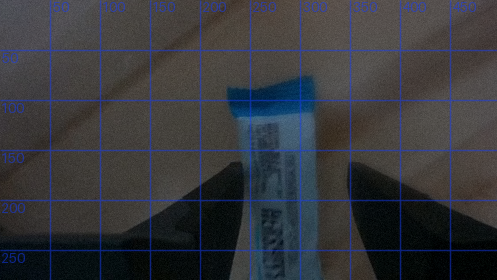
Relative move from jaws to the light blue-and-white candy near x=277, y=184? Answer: 0.008 m left, 0.002 m down, 0.003 m back
